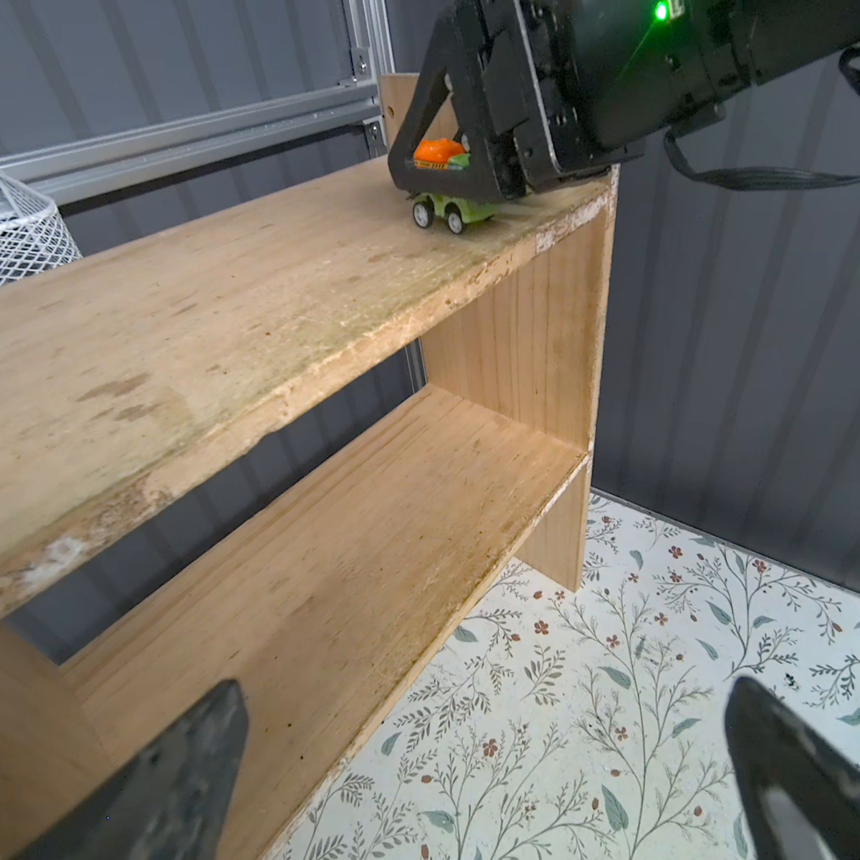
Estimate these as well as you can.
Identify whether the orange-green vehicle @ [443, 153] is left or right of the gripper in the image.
left

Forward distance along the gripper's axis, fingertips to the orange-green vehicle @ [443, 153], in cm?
22.0

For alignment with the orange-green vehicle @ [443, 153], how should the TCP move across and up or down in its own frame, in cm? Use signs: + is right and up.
[-1.8, 9.5]

